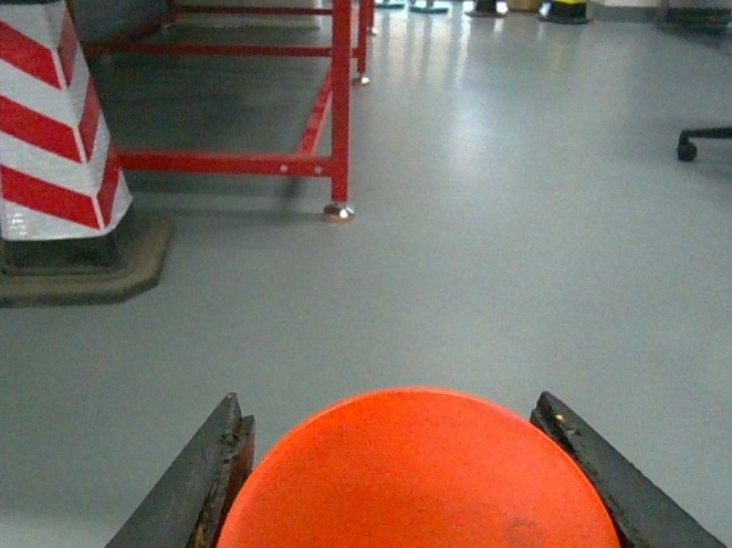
[INFO] the point at x=42, y=130 depth estimate: 42.7 in.
[INFO] the point at x=93, y=241 depth (from camera): 46.5 in.
[INFO] the point at x=346, y=20 → the point at x=425, y=460 length: 52.6 in.
[INFO] line length the point at x=93, y=241 to the point at x=445, y=470: 48.9 in.
[INFO] camera-to-point at x=425, y=460 distance: 2.7 in.
[INFO] point-to-point distance the point at x=3, y=319–the point at x=323, y=490: 48.3 in.
[INFO] shallower of the point at x=323, y=490 and the point at x=346, y=20: The point at x=323, y=490.
